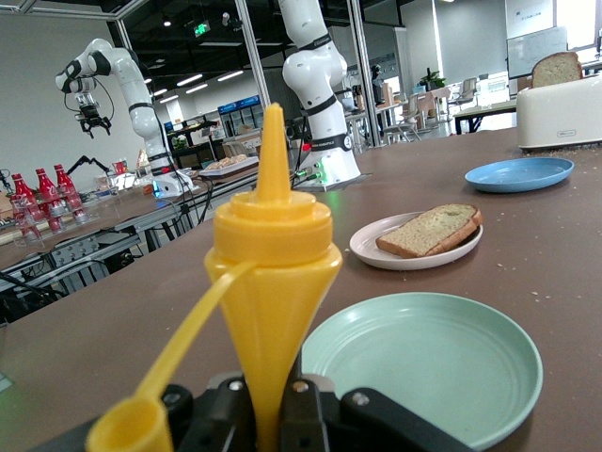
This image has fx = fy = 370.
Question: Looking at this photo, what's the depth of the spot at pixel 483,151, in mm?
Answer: About 1130 mm.

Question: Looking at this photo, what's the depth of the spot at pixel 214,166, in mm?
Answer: About 2080 mm.

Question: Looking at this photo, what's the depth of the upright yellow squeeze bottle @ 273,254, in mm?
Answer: About 106 mm.

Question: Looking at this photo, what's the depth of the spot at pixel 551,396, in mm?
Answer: About 268 mm.

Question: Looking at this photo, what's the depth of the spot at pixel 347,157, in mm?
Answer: About 1119 mm.

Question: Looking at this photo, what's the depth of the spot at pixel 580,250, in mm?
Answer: About 451 mm.

